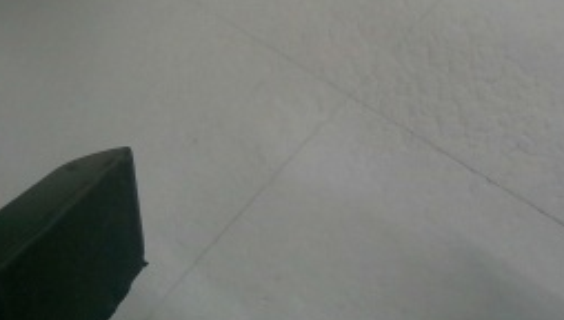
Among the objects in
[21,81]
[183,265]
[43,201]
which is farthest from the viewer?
[21,81]

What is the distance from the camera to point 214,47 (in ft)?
0.634

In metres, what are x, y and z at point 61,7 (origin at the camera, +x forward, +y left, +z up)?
(0.226, 0.099, 0.069)

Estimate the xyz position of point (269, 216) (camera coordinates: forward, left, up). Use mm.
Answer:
(154, 3, -18)

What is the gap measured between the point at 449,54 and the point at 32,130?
0.523 ft

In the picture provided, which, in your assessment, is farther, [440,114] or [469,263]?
[440,114]

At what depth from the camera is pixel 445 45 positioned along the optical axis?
16.8 centimetres

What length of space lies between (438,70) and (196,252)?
10.2 cm

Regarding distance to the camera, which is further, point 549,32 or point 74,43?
point 74,43

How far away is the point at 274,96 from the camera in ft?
0.575

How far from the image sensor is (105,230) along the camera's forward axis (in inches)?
3.20

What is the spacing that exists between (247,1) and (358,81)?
0.065 m

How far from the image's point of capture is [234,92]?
18.1cm

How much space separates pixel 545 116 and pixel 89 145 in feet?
0.522

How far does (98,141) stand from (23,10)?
9.3 centimetres

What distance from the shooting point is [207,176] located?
16.7 cm

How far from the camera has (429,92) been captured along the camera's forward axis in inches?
6.35

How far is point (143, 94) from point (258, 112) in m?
0.048

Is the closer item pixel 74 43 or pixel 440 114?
pixel 440 114

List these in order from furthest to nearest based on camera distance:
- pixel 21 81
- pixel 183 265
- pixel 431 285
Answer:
pixel 21 81 → pixel 183 265 → pixel 431 285

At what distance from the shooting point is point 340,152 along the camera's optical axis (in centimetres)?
15.9

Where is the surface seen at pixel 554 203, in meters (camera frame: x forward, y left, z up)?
(0.135, -0.080, -0.013)

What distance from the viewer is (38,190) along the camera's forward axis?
7.9 cm
